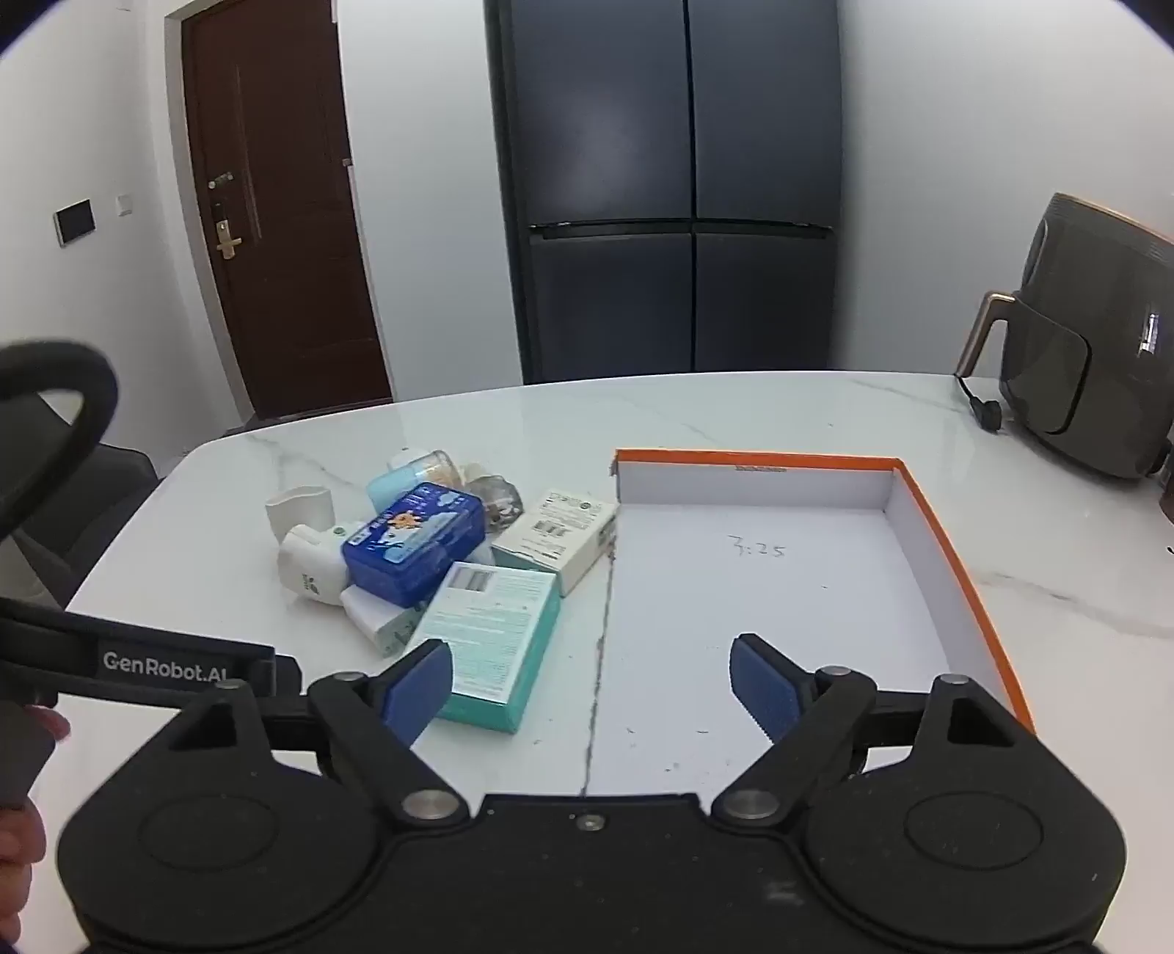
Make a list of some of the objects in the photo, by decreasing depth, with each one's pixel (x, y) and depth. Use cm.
- brown wooden door: [268, 134]; 151.6 cm
- black refrigerator: [671, 169]; 110.0 cm
- light blue bottle: [436, 467]; 41.5 cm
- white tray with orange rim: [828, 560]; 36.4 cm
- blue box: [401, 556]; 31.2 cm
- teal and white box: [497, 624]; 30.2 cm

